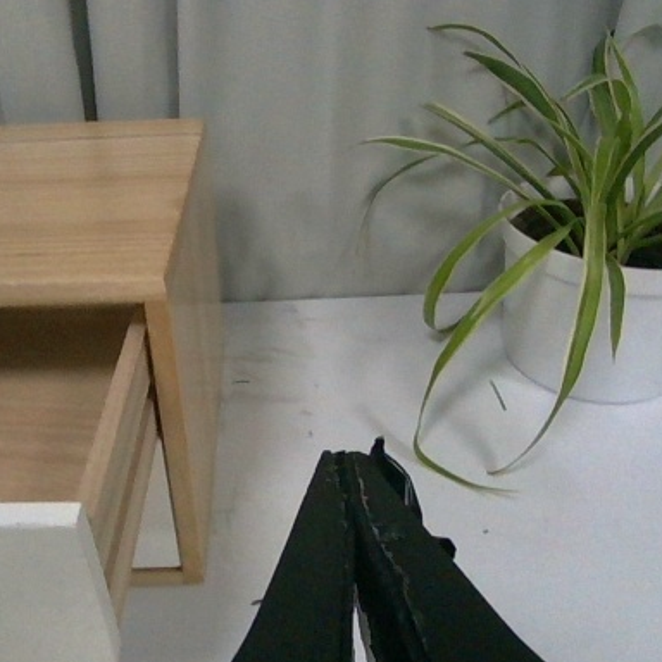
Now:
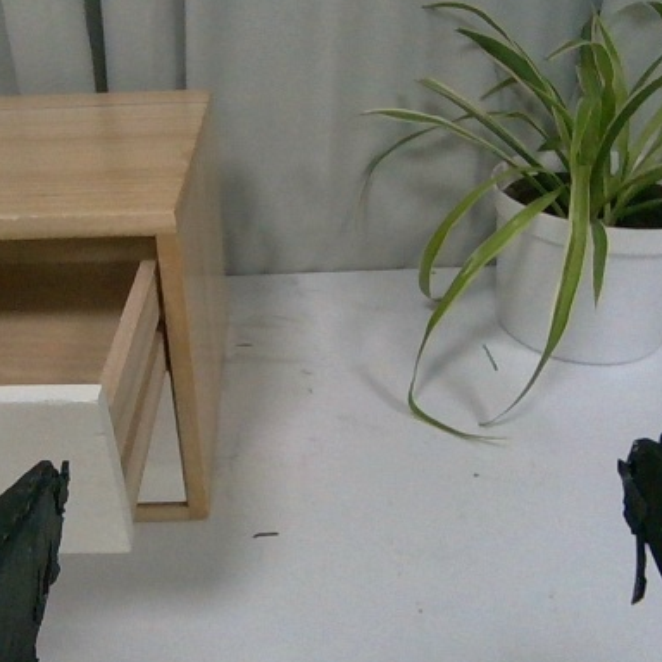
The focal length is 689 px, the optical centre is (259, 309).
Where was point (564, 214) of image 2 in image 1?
[578, 252]
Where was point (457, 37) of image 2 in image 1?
[463, 59]
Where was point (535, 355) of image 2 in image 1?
[547, 395]
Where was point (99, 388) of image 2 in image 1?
[77, 507]
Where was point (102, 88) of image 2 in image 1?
[91, 116]
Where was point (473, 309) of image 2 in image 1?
[480, 342]
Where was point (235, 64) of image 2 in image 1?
[231, 88]
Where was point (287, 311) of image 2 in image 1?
[286, 342]
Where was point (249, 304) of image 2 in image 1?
[246, 335]
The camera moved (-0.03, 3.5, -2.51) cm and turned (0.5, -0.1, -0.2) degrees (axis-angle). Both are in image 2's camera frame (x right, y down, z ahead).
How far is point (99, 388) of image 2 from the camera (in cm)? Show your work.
Match in image 1: (77, 507)
Lens distortion: small
Without the rotation = (77, 507) rotated by (-0.5, 0.1, 0.2) degrees = (77, 513)
Parallax in y = 513 - 388 = 125 px
Pixels from centre = 513 - 309 = 204 px
Depth = (focal length · move down - pixels from centre · move ahead) / parallax = (689 · 3.5 - 204 · (-2.51)) / 125 = (2411.5 - (-512.04)) / 125 = 2923.54 / 125 = 23.4 cm
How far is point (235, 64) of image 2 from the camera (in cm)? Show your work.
Match in image 1: (231, 88)
Lens distortion: small
Without the rotation = (231, 88) rotated by (-0.5, 0.1, 0.2) degrees = (233, 95)
Parallax in y = 95 - 64 = 31 px
Pixels from centre = 95 - 309 = -214 px
Depth = (focal length · move down - pixels from centre · move ahead) / parallax = (689 · 3.5 - (-214) · (-2.51)) / 31 = (2411.5 - 537.14) / 31 = 1874.36 / 31 = 60.5 cm
